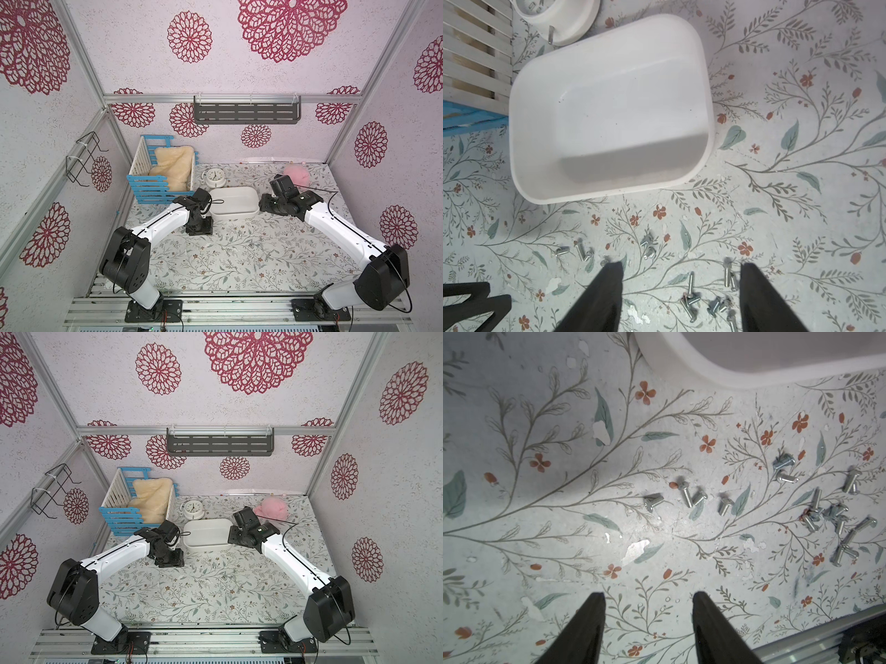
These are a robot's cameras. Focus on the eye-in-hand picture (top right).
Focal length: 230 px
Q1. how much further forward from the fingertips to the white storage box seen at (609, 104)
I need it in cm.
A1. 24.4

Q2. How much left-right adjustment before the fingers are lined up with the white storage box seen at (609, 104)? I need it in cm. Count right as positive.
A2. -9.8

